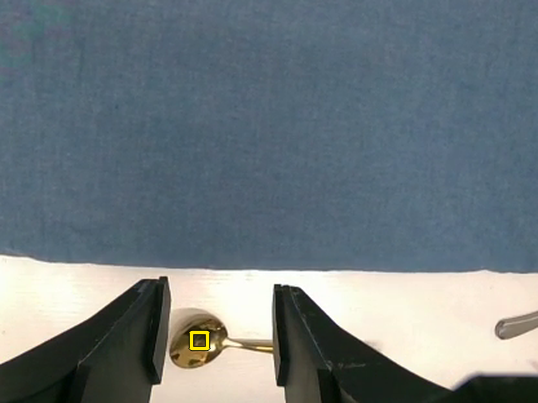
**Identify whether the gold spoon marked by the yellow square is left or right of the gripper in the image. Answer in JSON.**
{"result": "left"}

